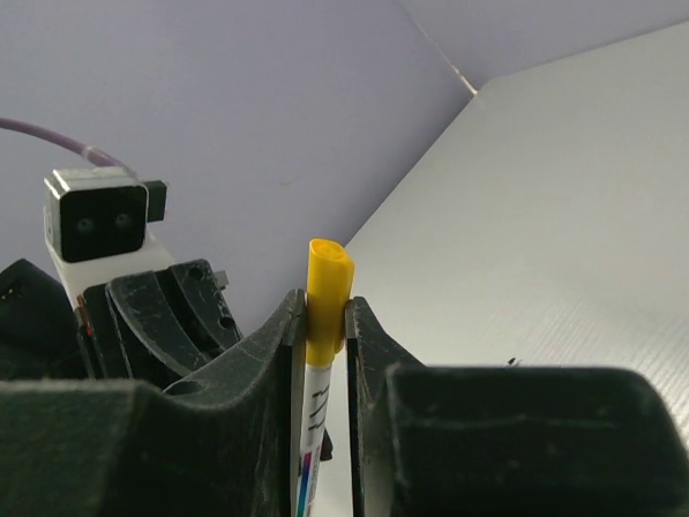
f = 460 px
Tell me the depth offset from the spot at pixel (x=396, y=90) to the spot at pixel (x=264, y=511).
approximately -770 mm
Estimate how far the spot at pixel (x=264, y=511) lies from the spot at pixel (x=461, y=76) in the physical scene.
approximately 931 mm
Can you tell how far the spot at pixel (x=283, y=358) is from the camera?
approximately 95 mm
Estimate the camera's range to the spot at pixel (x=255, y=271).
approximately 821 mm
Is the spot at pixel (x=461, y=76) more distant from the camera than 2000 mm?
no
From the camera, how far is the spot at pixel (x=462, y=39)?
approximately 787 mm
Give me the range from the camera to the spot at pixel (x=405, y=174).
approximately 883 mm
